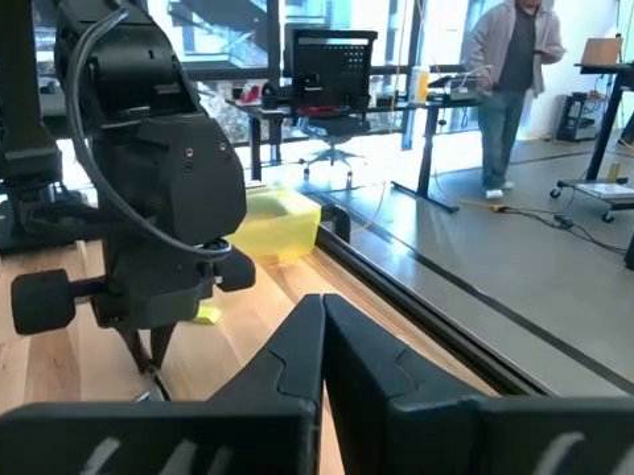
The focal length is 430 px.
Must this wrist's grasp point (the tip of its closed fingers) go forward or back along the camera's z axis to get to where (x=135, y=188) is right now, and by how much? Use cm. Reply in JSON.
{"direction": "forward", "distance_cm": 15.8}

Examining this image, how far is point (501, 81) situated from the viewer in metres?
2.91

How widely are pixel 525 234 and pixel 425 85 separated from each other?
115.0cm

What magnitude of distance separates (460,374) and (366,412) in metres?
0.36

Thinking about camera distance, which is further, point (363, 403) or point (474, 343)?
point (474, 343)

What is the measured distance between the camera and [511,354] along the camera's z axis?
176.1cm

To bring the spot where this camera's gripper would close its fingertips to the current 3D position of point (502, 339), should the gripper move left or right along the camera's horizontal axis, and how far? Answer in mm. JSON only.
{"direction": "right", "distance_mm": 767}

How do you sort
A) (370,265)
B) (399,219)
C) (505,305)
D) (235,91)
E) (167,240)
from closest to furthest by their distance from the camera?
(167,240) < (370,265) < (505,305) < (235,91) < (399,219)

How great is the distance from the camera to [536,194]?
3585 mm

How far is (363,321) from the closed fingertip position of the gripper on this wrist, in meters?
0.02

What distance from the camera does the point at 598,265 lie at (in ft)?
8.16

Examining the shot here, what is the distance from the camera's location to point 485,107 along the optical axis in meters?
3.03

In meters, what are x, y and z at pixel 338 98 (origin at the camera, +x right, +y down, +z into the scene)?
(0.115, -0.760, 2.351)

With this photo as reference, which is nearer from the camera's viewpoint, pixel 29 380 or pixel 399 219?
pixel 29 380

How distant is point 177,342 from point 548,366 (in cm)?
169.8

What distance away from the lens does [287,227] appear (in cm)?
55.7

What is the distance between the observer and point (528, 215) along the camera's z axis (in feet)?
10.36

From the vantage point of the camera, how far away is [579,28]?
4.88m

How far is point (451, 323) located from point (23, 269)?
0.52 meters

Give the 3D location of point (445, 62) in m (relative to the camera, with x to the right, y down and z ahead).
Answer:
(1.332, -1.825, 4.557)

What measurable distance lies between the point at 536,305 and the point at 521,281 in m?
0.23

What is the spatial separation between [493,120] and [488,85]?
27.3 cm

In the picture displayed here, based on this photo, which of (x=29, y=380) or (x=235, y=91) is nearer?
(x=29, y=380)

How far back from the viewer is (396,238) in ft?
8.99

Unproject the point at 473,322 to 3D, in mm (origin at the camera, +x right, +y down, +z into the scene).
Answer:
(689, 378, 1950)

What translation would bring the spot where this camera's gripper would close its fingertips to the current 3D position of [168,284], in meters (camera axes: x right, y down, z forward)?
(-0.106, 0.014, 0.181)

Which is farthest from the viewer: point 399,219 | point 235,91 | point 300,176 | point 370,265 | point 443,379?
point 300,176
